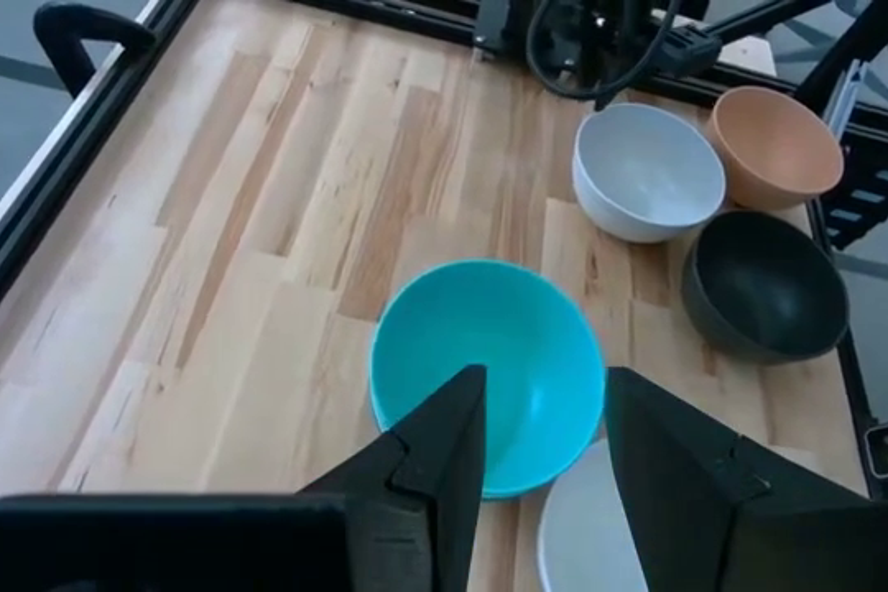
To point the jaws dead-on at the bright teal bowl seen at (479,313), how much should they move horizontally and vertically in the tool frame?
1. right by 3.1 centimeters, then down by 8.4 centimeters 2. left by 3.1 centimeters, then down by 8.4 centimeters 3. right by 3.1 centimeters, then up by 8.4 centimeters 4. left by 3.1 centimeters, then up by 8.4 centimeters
2.
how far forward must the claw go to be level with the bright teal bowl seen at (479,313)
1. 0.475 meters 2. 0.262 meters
2.
